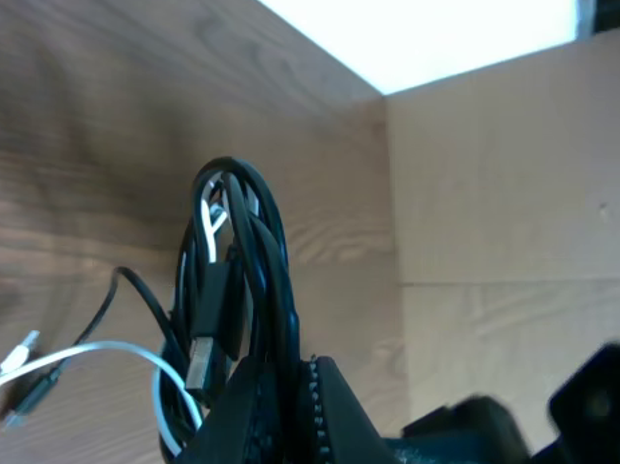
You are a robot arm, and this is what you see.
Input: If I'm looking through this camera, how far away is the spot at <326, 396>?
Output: Approximately 7.5 cm.
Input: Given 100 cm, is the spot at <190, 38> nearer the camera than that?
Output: yes
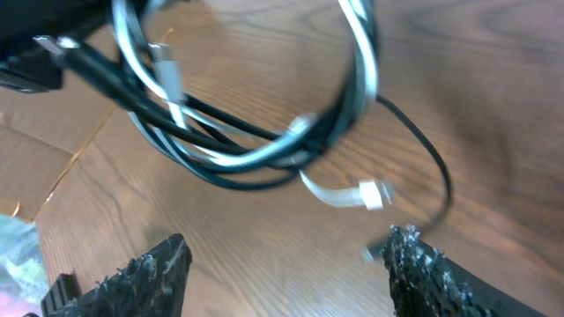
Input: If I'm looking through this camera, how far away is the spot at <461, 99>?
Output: Approximately 30.2 cm.
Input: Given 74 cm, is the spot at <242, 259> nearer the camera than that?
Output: yes
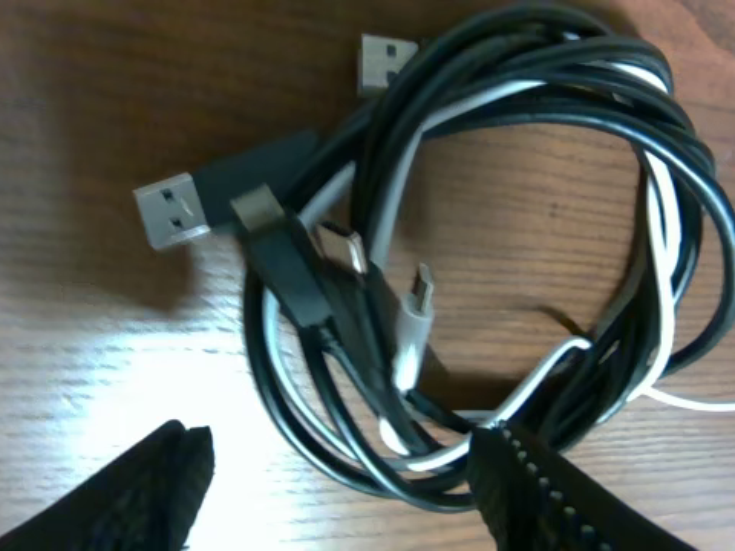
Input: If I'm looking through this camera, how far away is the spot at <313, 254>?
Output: Approximately 8.3 cm.
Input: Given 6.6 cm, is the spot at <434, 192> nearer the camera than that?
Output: no
